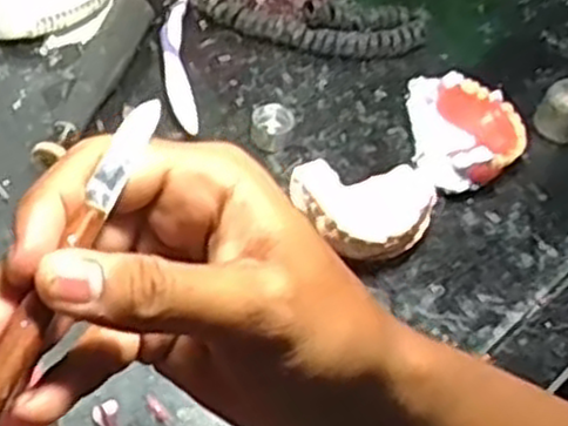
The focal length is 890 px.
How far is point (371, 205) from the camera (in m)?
0.457
